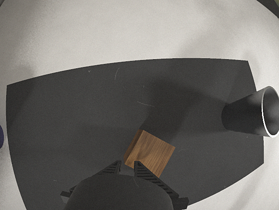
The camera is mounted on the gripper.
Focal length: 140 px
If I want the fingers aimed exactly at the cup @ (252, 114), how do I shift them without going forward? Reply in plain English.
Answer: Shift 6.9 in to the right and 2.1 in up.
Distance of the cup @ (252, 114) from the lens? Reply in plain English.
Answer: Its depth is about 6.0 in.
